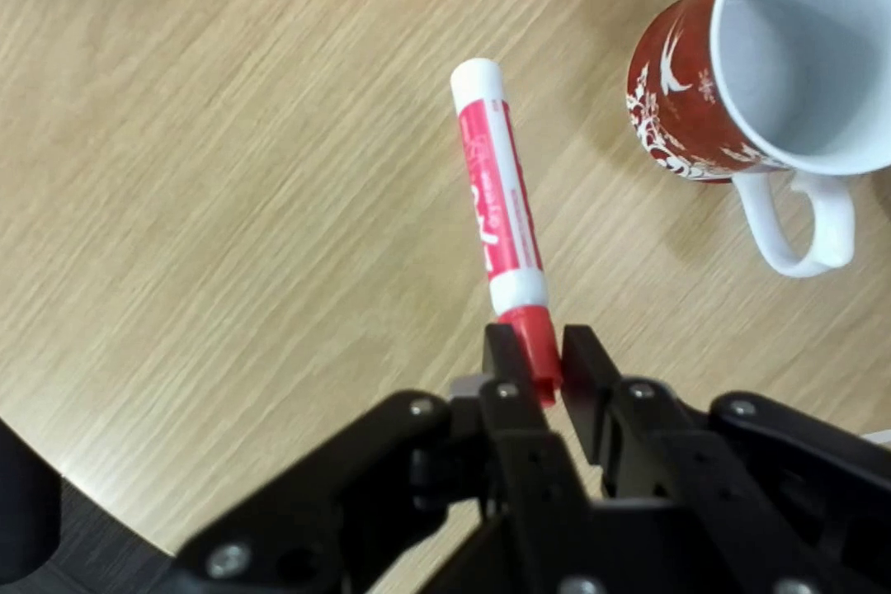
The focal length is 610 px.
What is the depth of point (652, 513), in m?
0.09
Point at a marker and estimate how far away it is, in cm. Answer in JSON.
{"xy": [499, 190], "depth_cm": 18.5}
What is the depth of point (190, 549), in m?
0.08
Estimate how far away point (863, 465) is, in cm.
10.3
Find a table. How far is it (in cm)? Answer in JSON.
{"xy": [184, 248], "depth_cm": 31.1}
